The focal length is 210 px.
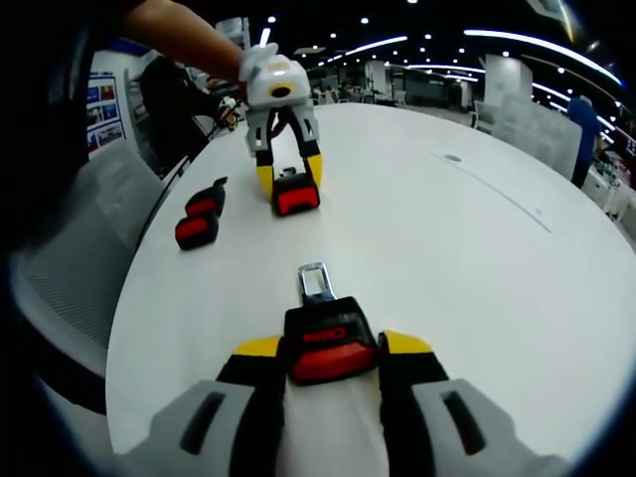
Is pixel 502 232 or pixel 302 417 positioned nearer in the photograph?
pixel 302 417

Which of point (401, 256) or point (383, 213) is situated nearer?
point (401, 256)

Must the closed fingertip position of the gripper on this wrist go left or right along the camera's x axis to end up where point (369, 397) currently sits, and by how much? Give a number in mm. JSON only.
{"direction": "right", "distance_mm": 22}

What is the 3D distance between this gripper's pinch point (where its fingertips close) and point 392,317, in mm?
45

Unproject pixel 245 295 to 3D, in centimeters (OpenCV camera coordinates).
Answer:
(-6.4, 4.3, 15.9)

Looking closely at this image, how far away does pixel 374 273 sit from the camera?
165 mm

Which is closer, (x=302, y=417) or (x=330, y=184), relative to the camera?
(x=302, y=417)

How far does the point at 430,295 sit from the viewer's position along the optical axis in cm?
14.2

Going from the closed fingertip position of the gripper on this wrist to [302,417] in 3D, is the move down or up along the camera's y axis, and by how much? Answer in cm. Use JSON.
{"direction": "down", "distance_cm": 3.8}

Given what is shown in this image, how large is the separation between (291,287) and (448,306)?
123 millimetres

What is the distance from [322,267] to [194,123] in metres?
1.167

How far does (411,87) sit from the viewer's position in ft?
14.477

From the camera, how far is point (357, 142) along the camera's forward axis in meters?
0.453

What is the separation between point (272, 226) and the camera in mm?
226

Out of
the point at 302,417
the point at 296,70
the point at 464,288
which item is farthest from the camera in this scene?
the point at 296,70

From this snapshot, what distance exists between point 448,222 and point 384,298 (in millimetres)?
129

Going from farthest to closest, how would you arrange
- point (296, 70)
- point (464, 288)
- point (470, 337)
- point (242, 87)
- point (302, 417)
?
1. point (242, 87)
2. point (296, 70)
3. point (464, 288)
4. point (470, 337)
5. point (302, 417)

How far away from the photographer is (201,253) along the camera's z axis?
0.203 meters

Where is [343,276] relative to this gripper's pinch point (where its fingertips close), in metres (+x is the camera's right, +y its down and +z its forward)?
(0.011, -0.035, 0.040)

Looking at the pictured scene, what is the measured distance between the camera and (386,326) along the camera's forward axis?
0.425 ft

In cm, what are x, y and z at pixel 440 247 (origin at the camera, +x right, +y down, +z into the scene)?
(11.0, 0.4, 17.7)

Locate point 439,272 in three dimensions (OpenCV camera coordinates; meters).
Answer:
(0.097, 0.025, 0.156)

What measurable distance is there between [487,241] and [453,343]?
0.421 ft

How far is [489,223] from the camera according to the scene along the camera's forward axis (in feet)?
0.645

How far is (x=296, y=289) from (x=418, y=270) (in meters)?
0.101

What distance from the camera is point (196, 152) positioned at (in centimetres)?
89.8

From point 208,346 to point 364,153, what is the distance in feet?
1.318
